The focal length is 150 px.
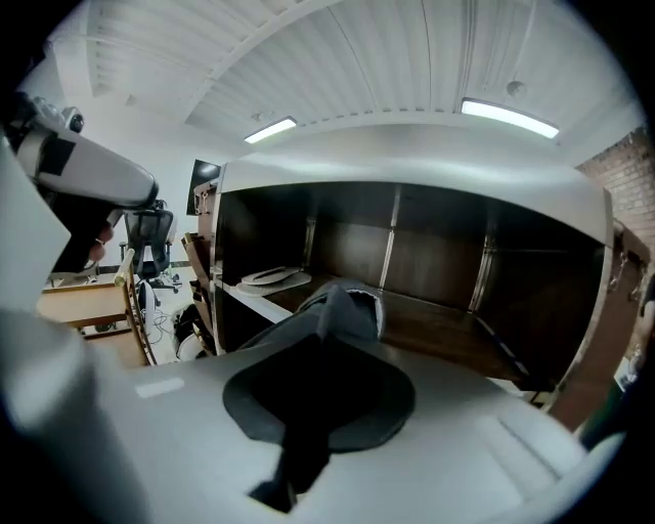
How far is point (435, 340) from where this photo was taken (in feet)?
0.813

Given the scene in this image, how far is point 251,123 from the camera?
2162 mm

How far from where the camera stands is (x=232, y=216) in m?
0.369

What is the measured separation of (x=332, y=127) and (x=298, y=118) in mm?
619

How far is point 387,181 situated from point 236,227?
0.391 meters

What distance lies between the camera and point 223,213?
1.128 ft

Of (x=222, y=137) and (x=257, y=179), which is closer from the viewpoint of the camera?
(x=257, y=179)

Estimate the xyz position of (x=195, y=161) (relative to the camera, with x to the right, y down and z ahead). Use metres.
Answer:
(-1.543, -1.163, 1.347)

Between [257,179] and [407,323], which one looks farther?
[407,323]

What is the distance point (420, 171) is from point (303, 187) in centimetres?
16.3

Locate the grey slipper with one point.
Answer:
(359,306)

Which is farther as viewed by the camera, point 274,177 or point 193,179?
point 193,179

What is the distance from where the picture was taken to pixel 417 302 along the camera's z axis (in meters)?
0.474

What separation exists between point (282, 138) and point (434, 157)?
3.518 meters

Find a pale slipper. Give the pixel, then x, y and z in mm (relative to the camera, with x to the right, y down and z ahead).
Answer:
(275, 277), at (-132, 55, 406)

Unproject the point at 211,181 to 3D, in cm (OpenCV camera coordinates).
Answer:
(-33.4, -22.6, 36.9)

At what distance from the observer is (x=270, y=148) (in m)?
0.230

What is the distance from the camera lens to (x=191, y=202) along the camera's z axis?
1469mm

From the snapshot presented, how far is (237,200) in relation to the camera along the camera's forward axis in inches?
14.57

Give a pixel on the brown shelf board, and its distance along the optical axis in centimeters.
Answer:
(441, 333), 27.5 centimeters
